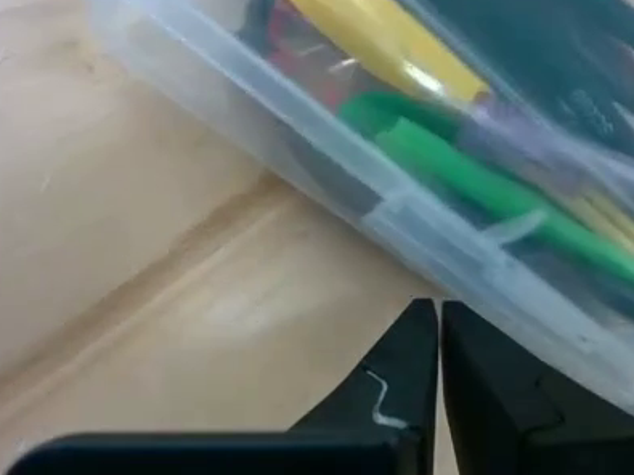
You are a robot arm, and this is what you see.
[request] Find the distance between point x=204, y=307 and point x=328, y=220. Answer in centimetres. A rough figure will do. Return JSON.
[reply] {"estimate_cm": 4}
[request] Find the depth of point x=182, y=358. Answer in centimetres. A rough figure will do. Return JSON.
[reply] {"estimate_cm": 12}
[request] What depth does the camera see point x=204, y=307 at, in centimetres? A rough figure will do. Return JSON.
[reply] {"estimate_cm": 12}
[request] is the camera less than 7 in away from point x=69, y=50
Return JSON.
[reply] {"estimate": true}
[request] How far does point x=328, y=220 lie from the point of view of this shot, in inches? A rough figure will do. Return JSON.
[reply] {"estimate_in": 5}
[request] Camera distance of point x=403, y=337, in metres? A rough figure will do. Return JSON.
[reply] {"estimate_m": 0.08}
